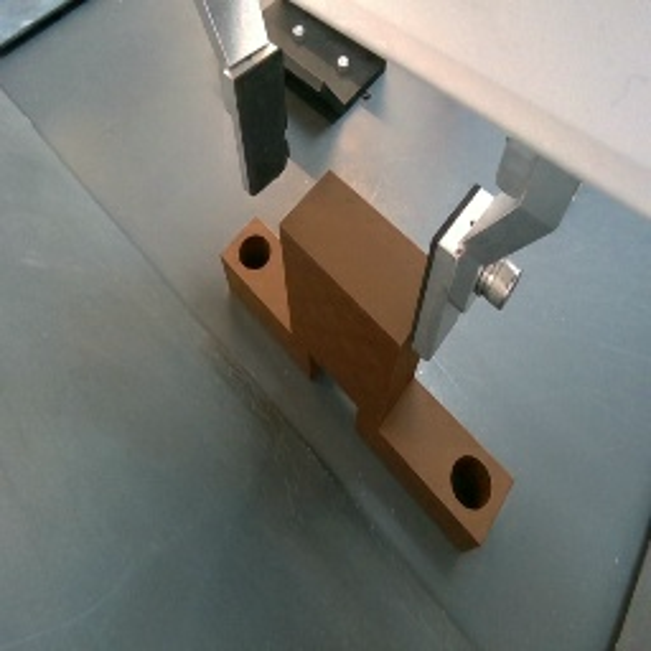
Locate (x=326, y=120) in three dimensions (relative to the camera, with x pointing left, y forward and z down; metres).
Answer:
(-0.007, 0.319, -0.124)

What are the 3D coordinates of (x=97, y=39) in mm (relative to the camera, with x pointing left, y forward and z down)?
(203, 362, -198)

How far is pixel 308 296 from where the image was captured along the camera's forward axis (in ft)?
0.556

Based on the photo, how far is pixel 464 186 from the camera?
0.292m

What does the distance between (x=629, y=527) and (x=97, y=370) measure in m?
0.271

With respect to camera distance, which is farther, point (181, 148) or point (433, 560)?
point (181, 148)

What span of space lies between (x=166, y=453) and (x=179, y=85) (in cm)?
26.6

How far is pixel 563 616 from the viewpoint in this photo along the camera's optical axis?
0.192 m

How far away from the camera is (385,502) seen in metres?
0.213

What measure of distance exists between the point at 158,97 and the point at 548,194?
13.09 inches

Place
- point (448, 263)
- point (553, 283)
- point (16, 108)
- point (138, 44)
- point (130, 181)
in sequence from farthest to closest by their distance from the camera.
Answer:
1. point (138, 44)
2. point (16, 108)
3. point (130, 181)
4. point (553, 283)
5. point (448, 263)

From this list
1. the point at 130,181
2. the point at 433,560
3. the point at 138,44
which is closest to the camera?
the point at 433,560

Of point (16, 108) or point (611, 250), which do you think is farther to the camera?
point (16, 108)

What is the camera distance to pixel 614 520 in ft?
0.682

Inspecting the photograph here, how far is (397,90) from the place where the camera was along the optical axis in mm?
332

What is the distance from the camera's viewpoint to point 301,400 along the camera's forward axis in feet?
0.770

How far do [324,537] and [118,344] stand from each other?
120 millimetres

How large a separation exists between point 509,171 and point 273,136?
10.1cm

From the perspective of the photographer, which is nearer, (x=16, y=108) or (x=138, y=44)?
(x=16, y=108)

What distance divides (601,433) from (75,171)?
38.4 cm

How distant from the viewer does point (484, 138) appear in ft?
1.017

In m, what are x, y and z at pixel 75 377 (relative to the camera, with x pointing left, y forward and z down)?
(0.103, 0.166, 0.017)

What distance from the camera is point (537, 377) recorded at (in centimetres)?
23.8
